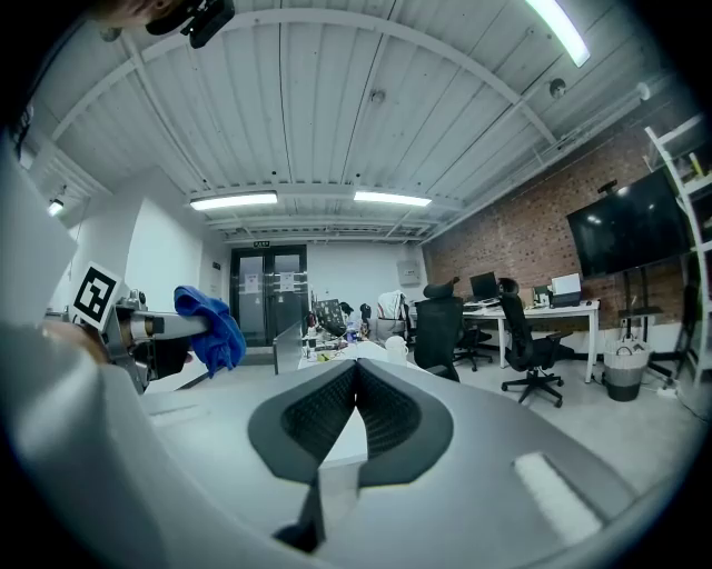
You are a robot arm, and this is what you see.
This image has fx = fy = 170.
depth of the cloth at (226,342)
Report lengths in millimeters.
188 millimeters.
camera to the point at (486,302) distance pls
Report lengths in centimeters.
222.5 centimeters.
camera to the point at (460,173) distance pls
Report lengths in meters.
2.176 meters.
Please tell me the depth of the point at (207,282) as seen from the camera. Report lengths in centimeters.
260.6 centimeters.
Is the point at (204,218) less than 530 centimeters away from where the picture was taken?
Yes.
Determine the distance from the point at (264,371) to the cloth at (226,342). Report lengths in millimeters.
3056 millimeters.
